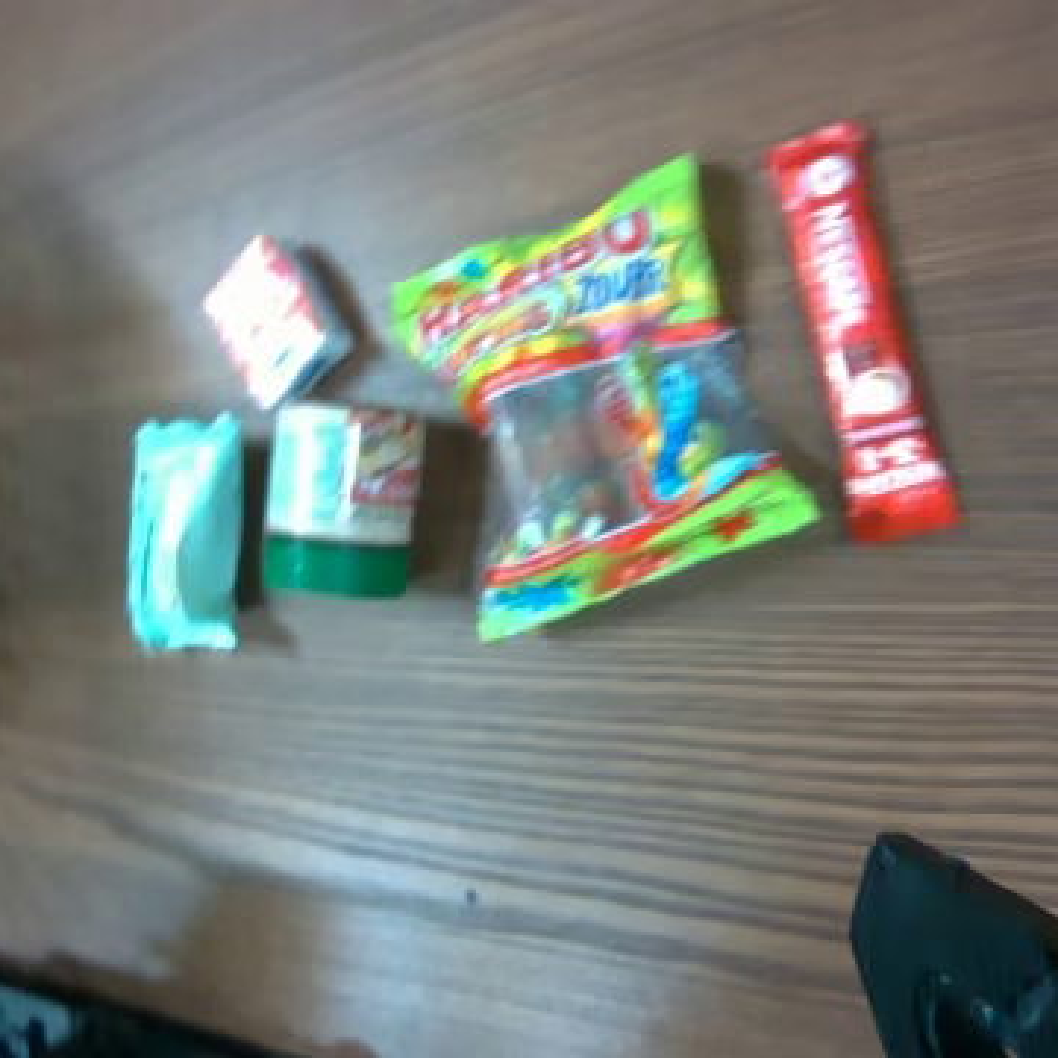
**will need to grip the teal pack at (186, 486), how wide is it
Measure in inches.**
Somewhere near 2.3in.

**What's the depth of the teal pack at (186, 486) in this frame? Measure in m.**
About 0.488m from the camera.

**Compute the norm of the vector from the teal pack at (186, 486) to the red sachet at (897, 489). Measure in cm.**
approx 32.3cm

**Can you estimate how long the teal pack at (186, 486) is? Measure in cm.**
Probably 11.7cm.

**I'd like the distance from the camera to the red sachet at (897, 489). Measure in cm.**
The red sachet at (897, 489) sits about 34.2cm away.

